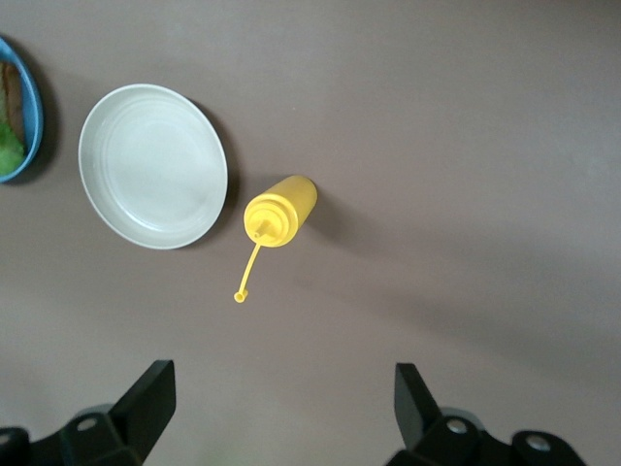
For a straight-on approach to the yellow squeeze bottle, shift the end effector 2 cm to the left and 6 cm up.
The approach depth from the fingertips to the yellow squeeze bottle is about 16 cm.
